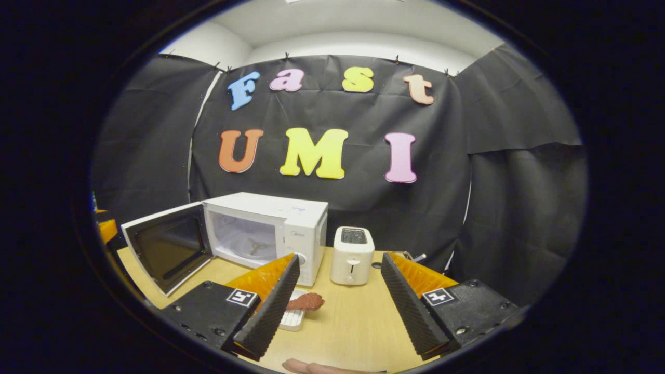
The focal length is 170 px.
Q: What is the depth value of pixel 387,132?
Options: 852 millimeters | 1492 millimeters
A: 852 millimeters
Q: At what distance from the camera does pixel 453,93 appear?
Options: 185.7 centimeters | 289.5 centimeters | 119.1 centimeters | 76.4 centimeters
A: 76.4 centimeters
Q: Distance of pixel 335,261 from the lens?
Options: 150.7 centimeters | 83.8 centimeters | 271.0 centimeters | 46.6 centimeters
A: 46.6 centimeters
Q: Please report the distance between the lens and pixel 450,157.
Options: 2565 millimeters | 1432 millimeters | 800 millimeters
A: 800 millimeters
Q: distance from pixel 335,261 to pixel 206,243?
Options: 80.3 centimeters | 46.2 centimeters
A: 46.2 centimeters
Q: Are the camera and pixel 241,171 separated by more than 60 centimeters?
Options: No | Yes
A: Yes
